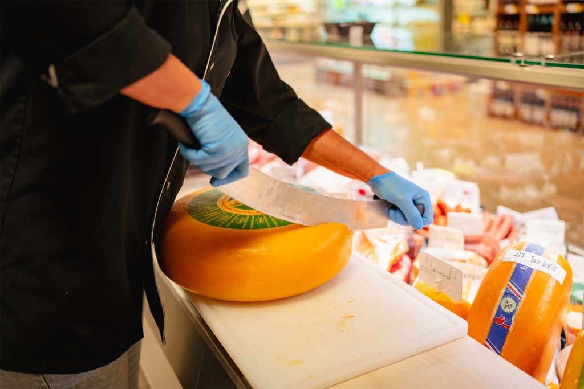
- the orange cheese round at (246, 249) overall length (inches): 13.4
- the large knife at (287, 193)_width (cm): 6.3
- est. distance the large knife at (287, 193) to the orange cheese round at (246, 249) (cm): 12.5
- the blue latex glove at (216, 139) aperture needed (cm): 10.5
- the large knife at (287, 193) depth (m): 1.455
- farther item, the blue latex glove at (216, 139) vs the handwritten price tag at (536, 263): handwritten price tag
